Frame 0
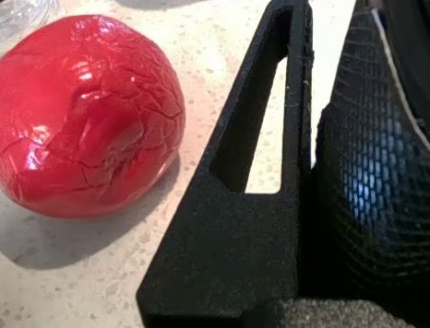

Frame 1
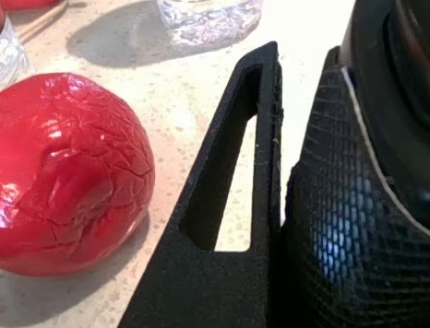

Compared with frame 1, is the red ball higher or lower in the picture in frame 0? Higher.
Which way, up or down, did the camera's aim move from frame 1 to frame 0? Down.
